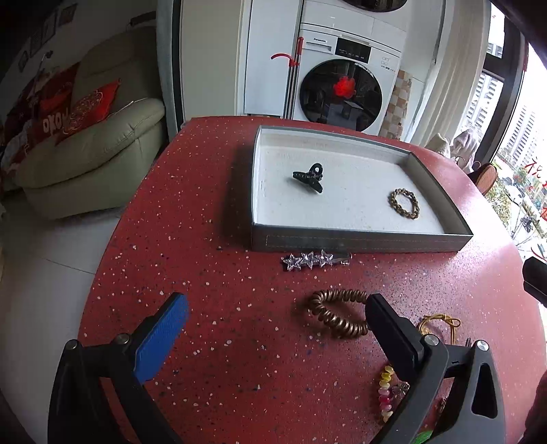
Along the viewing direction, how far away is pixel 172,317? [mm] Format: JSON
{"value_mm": 89}
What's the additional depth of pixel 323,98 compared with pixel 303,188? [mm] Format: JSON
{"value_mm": 740}
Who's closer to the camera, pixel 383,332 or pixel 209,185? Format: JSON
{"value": "pixel 383,332"}
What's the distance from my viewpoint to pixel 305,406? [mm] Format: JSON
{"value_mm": 111}
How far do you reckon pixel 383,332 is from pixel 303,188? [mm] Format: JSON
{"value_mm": 203}
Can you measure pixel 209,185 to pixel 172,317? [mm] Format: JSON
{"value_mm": 194}
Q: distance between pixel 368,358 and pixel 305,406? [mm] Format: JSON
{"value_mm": 62}
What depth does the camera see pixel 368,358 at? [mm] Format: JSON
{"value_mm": 135}
